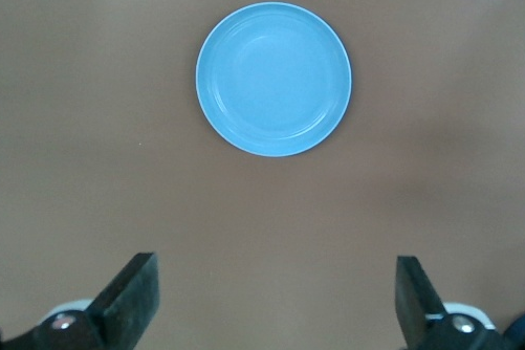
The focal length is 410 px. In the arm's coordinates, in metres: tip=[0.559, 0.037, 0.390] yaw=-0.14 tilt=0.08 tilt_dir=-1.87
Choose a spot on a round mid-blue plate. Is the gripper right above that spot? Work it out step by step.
Round mid-blue plate: at (274, 69)
Going straight down, the gripper lands at: (300, 106)
Gap right in the picture ≈ -0.033 m
Gap up in the picture ≈ 0.050 m
Picture right, in the arm's axes = (cos(yaw), sin(yaw)) = (cos(-0.14), sin(-0.14)) = (0.990, -0.140)
Picture up, in the arm's axes = (-sin(yaw), cos(yaw)) = (0.140, 0.990)
Move = gap right × picture right + gap up × picture up = -0.033 × (0.990, -0.140) + 0.050 × (0.140, 0.990) = (-0.026, 0.054) m
Target = tip + move = (0.559, 0.037) + (-0.026, 0.054) = (0.533, 0.091) m
Distance to move = √((-0.026)² + 0.054²) = 0.060 m
Lined up (within 0.02 m)? 0.060 ≥ 0.02, so no
